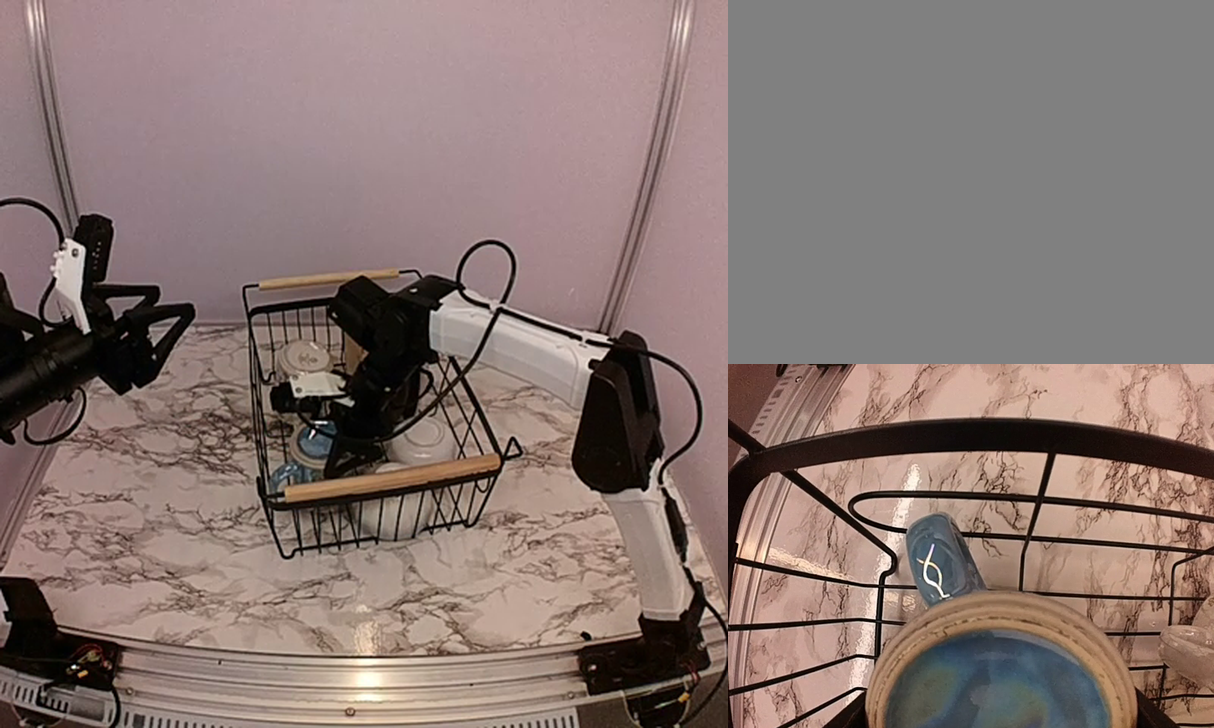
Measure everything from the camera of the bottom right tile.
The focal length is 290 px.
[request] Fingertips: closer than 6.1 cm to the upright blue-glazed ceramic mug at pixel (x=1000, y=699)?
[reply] yes
